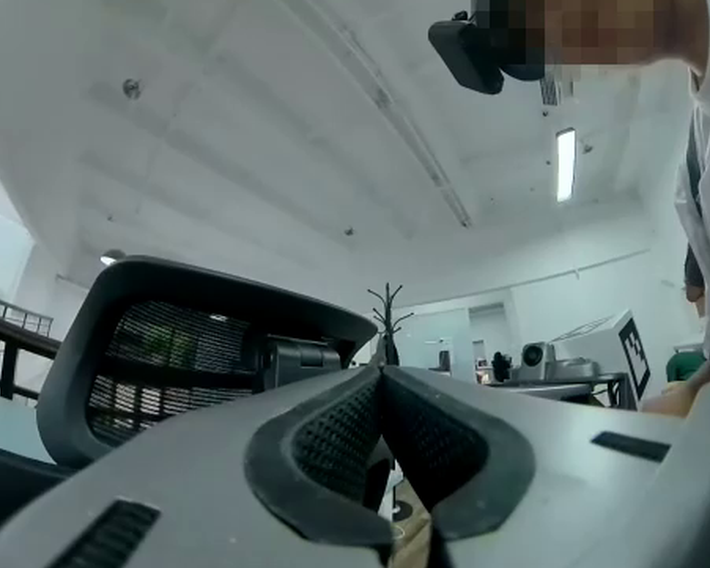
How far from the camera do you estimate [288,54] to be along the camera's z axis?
1.609 m

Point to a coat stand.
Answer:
[388,315]

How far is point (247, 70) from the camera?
1.707 metres

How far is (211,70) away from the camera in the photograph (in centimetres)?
164.1

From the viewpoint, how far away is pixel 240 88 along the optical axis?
1.883m
